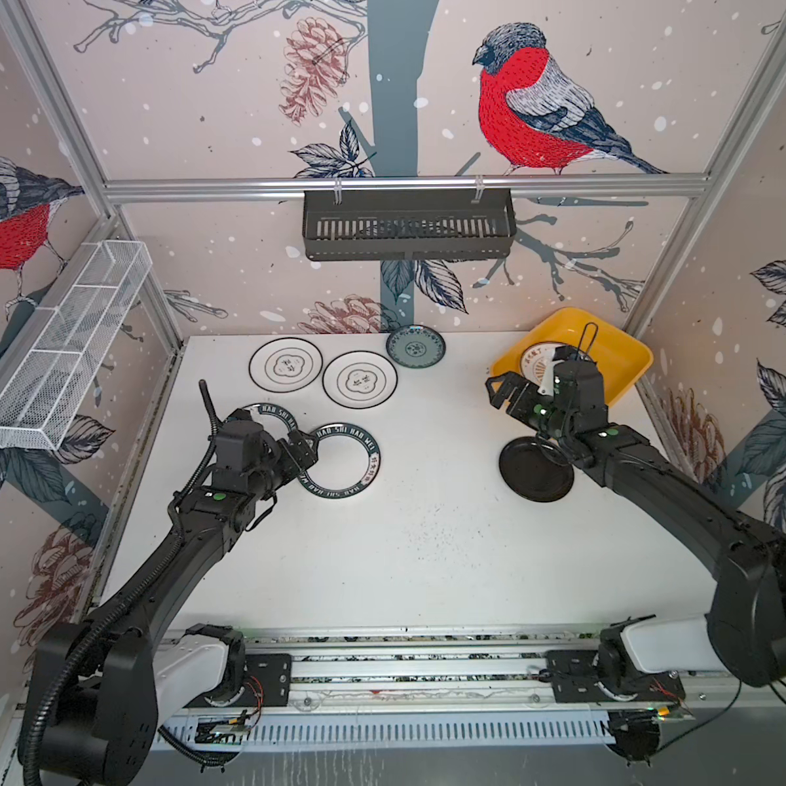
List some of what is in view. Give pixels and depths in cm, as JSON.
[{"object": "white plate black rings", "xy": [277, 365], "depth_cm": 117.1}, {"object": "small teal patterned plate", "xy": [411, 346], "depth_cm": 121.2}, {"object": "black round plate", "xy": [532, 466], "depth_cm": 96.8}, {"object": "black hanging wire basket", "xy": [338, 225], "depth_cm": 95.2}]
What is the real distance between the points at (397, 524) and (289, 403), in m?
0.374
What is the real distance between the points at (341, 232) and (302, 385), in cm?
36.3
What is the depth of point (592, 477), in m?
0.631
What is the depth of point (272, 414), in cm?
106.8
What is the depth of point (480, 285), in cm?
116.6
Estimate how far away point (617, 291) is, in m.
1.169
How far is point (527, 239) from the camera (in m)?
1.065
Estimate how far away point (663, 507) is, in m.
0.529
